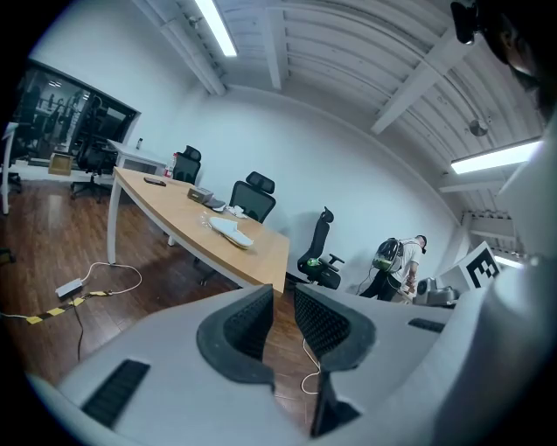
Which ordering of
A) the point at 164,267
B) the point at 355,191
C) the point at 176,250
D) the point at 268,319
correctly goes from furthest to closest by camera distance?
the point at 355,191 > the point at 176,250 > the point at 164,267 > the point at 268,319

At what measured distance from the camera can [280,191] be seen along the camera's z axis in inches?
75.53

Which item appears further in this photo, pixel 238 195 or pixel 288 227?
pixel 288 227

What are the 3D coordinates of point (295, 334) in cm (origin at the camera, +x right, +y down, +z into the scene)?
(16.0, 104.9, 102.2)

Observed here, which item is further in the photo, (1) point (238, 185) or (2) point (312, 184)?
(2) point (312, 184)

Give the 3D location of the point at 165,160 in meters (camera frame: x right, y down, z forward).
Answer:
(-2.251, -1.239, 2.020)

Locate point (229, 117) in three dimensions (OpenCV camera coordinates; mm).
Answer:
(-856, -1828, 1857)

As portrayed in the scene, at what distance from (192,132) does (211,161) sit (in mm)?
807

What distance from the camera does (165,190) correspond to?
2.205 ft

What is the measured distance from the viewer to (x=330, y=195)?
6.074ft

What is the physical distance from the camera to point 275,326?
102.4 centimetres

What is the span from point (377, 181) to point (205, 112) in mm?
3267

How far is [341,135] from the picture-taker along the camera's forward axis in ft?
5.594

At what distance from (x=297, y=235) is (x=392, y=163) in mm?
1985

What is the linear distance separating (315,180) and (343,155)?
60.3 cm

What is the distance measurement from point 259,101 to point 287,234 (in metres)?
2.332

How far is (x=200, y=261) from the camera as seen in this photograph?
1.345m

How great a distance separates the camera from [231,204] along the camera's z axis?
1425mm

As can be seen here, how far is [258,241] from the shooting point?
0.734m

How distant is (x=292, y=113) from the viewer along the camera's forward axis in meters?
1.741

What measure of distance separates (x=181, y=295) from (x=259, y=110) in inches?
105.04

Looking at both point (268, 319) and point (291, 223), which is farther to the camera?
point (291, 223)

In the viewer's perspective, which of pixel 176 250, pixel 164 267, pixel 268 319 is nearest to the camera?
pixel 268 319
